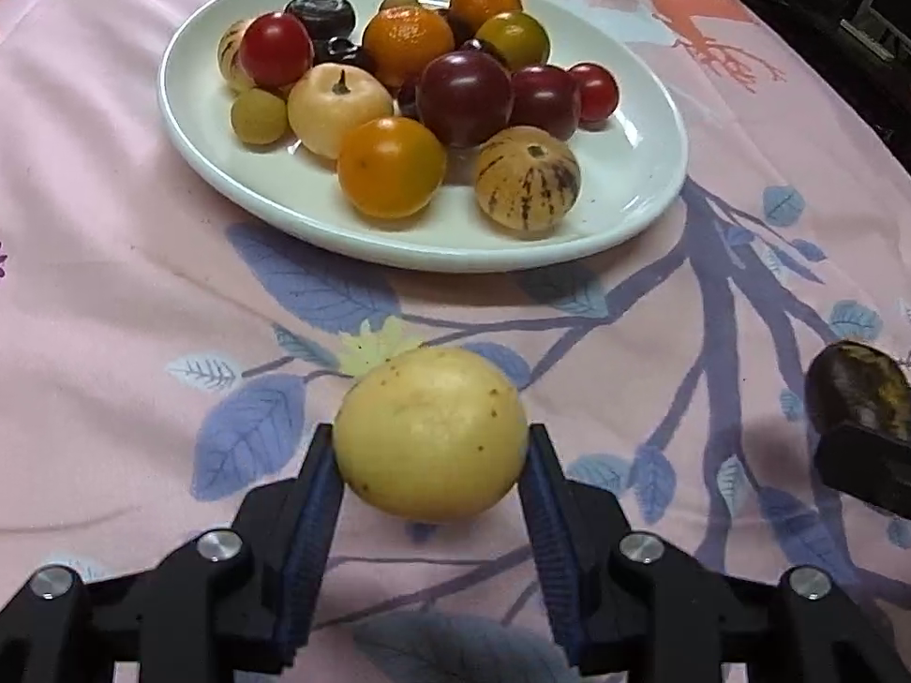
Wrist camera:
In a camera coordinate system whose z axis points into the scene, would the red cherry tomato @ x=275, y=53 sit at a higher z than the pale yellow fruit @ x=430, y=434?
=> Yes.
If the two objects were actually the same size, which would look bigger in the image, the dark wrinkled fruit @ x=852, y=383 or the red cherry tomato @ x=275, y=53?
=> The dark wrinkled fruit.
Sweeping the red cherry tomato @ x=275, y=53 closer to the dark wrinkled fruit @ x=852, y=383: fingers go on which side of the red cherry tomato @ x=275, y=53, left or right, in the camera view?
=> Left.
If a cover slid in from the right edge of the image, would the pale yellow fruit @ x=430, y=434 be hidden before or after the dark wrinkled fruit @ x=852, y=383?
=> After.
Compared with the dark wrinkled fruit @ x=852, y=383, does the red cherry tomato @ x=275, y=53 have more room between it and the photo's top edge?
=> No.
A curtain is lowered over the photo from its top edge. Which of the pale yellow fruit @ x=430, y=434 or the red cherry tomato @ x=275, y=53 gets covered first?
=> The red cherry tomato.
